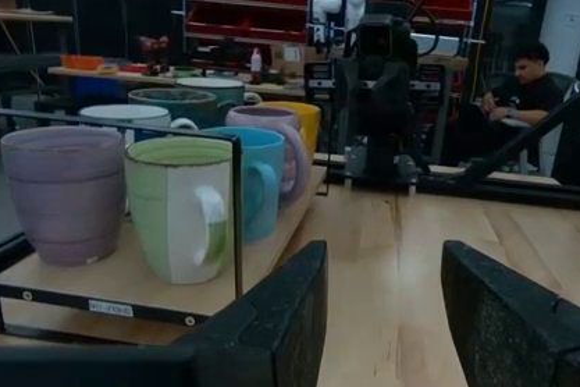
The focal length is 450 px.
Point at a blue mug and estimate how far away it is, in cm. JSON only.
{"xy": [255, 177], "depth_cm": 39.5}
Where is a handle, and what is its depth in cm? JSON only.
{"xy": [214, 212], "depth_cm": 31.7}
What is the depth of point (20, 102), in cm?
372.6
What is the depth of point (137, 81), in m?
3.170
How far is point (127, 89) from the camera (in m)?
3.284
